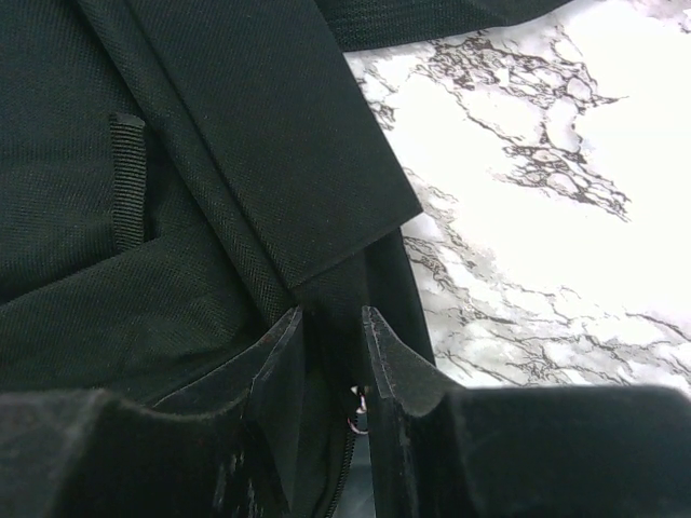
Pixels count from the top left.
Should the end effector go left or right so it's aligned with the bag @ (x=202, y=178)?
left
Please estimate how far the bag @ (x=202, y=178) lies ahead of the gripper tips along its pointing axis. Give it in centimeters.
3.7
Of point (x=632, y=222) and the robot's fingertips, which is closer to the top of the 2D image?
point (x=632, y=222)
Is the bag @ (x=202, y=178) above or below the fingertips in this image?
above
